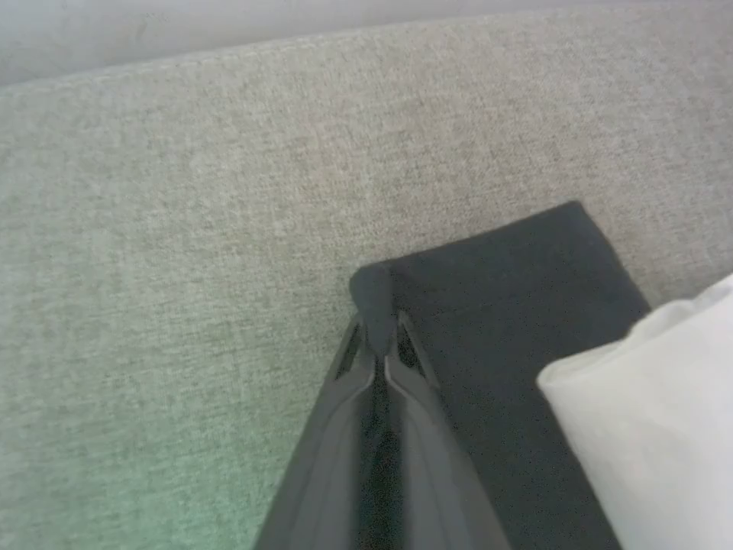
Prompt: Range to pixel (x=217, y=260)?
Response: Estimated at 112 millimetres.

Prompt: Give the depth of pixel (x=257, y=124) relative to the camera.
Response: Depth: 121 millimetres.

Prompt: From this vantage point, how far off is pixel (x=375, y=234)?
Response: About 114 millimetres from the camera.

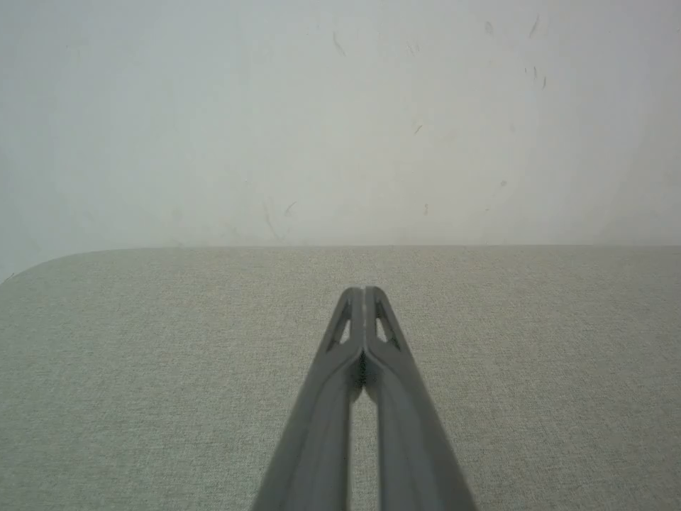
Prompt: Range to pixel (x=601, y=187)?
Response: Estimated at 544 millimetres.

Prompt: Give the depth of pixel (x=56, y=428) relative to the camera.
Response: Depth: 236 millimetres.

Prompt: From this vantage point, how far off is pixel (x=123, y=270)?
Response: About 407 millimetres from the camera.

